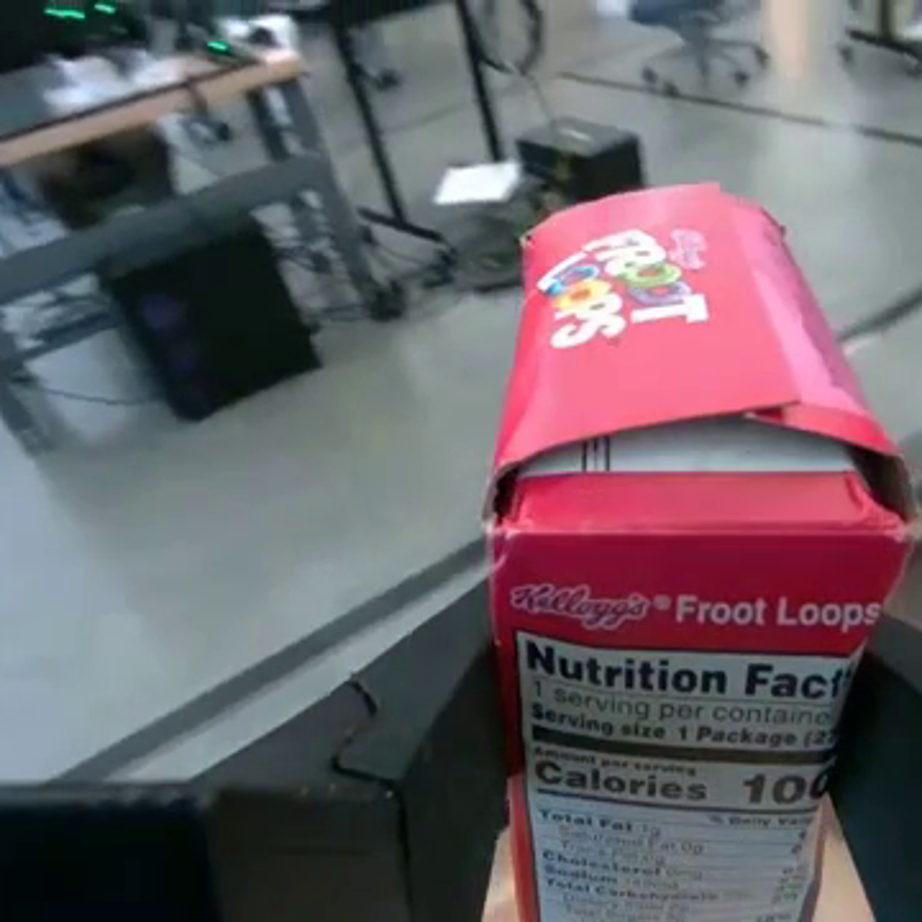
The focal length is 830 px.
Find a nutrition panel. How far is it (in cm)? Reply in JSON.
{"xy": [539, 772], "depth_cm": 9.0}
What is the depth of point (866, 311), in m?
2.322
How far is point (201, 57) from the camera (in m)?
2.375
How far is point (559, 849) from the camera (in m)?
0.096
